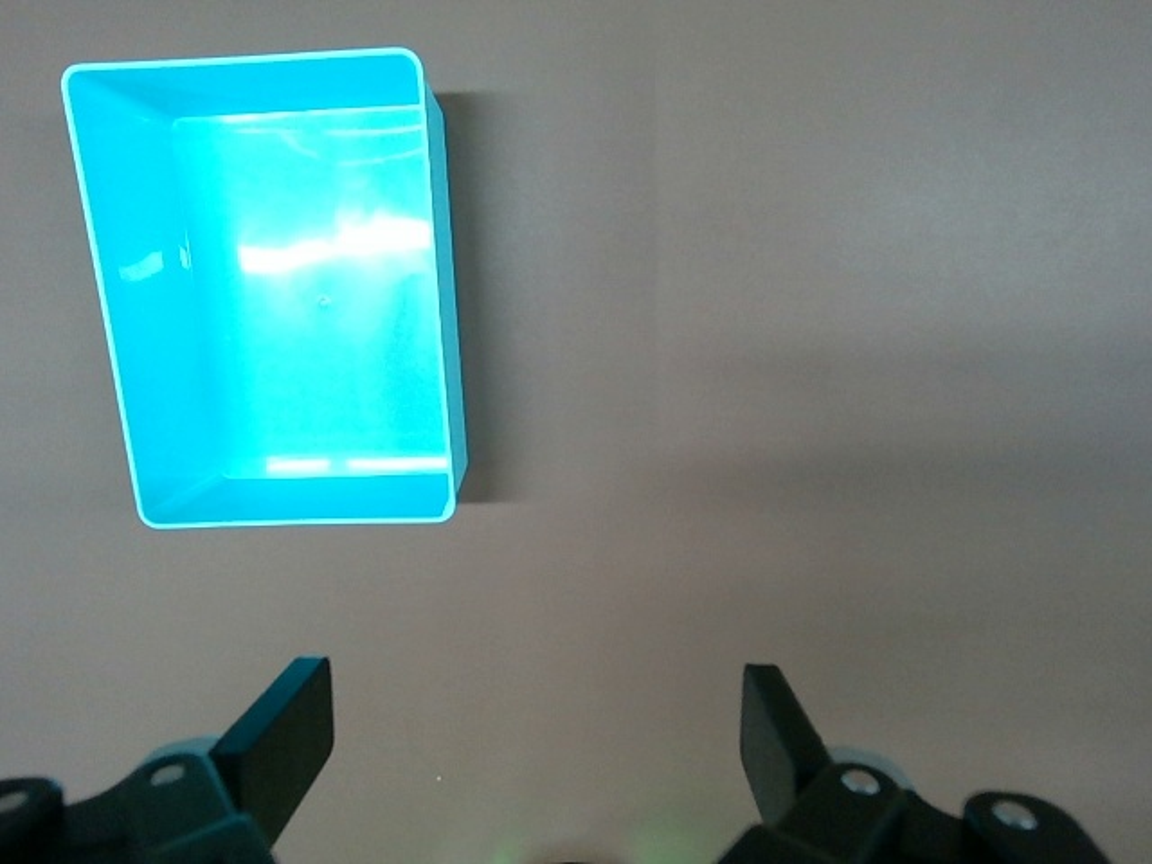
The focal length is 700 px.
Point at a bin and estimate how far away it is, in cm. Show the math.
Location: (126, 380)
Edge pixels: (250, 57), (280, 524)
Size in pixels = sqrt((280 - 250)**2 + (524 - 57)**2) = 468 px
Actual size ~ 32.2 cm
Distance from the camera = focal length * actual size / size in pixels = 700 * 32.2 / 468 = 48.2 cm
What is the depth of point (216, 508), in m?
0.54
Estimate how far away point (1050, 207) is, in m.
0.55
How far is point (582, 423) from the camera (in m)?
0.60
